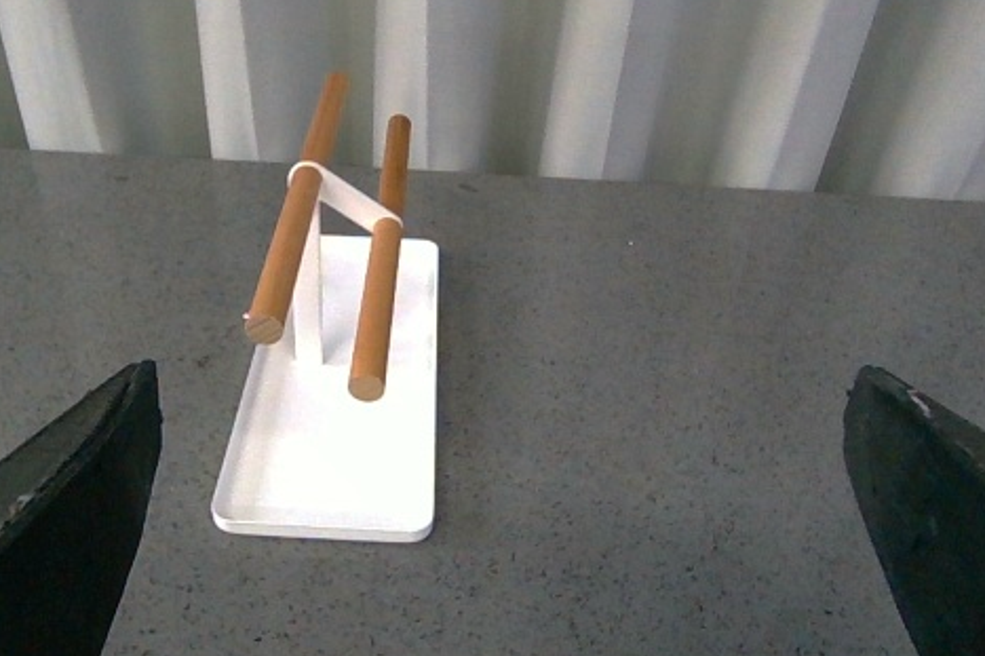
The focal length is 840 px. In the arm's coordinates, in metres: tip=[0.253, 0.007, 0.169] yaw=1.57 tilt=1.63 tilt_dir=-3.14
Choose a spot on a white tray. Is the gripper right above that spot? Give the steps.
White tray: pixel (346, 441)
Spot straight below the gripper: below the image
Gap right in the image ≈ -0.040 m
Gap up in the image ≈ 0.269 m
Image right, in the arm's axes = (cos(yaw), sin(yaw)) = (cos(1.57), sin(1.57)) = (0.001, 1.000)
Image up, in the arm's axes = (-sin(yaw), cos(yaw)) = (-1.000, 0.001)
Move = gap right × image right + gap up × image up = -0.040 × (0.001, 1.000) + 0.269 × (-1.000, 0.001) = (-0.269, -0.040) m
New position = tip + move = (0.253, 0.007) + (-0.269, -0.040) = (-0.016, -0.033) m
Length of the move = √((-0.269)² + (-0.040)²) = 0.272 m
Lined up (within 0.02 m)? 0.272 ≥ 0.02, so no
